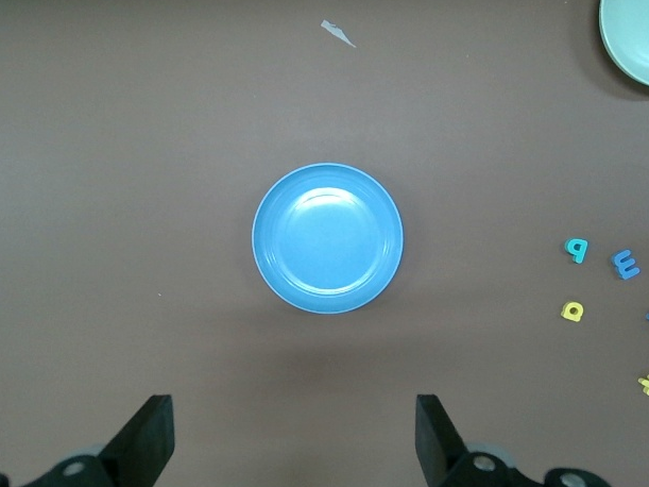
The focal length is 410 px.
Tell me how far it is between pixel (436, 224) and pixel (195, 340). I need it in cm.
37.3 centimeters
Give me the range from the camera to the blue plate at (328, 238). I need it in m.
0.561 meters
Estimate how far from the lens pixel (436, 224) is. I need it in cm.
56.0 centimeters
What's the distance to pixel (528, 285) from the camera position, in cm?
56.1 centimeters
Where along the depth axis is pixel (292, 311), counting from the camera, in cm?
57.5 centimeters
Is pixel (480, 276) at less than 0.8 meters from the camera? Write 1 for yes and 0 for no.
1
